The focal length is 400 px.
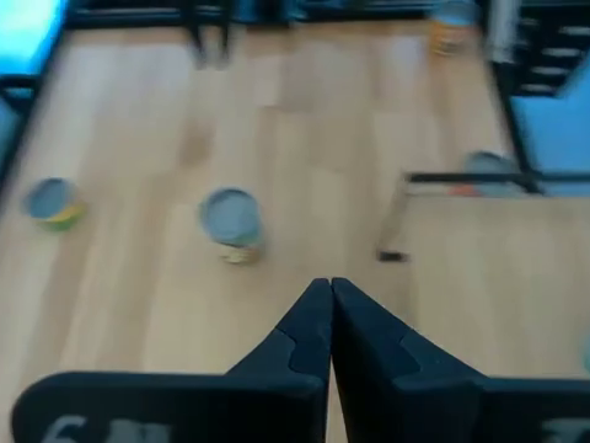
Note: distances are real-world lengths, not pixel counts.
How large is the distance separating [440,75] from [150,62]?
480 millimetres

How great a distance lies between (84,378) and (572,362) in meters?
0.35

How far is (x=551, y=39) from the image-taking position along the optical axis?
71.0 centimetres

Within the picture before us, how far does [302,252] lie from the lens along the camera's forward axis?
1.645 ft

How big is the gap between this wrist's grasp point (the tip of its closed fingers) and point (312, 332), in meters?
0.04

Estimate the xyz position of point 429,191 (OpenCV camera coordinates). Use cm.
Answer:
(12.5, -2.8, 37.1)

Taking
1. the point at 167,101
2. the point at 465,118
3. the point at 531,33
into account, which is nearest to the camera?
the point at 465,118

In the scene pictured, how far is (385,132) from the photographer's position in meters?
0.58

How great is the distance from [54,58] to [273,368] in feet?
2.65

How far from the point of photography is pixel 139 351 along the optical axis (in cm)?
45.3

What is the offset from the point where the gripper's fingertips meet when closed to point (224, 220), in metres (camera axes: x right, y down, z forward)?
(-0.087, -0.021, 0.333)

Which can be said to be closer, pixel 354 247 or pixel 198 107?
pixel 354 247

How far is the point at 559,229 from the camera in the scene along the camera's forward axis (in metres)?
0.34

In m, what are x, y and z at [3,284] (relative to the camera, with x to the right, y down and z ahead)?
(-0.373, 0.081, 0.498)

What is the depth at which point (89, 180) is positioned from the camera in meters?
0.57

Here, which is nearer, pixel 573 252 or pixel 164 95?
pixel 573 252

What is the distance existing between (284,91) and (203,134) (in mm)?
145

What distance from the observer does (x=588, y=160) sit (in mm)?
1515

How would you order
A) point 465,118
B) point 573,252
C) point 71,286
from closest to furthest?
point 573,252
point 71,286
point 465,118

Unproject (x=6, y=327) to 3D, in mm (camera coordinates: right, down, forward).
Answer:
(-349, 129, 472)

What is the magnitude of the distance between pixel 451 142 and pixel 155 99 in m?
0.46

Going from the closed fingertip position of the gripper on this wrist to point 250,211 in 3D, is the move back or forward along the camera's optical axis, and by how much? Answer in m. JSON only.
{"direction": "forward", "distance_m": 0.337}

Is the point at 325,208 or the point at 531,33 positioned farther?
the point at 531,33

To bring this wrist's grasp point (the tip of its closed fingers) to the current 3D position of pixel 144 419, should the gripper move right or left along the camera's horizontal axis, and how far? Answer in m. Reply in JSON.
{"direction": "left", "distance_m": 0.022}

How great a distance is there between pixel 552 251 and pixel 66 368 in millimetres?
511

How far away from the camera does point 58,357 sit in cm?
45.4

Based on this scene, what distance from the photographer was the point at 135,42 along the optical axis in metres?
0.70
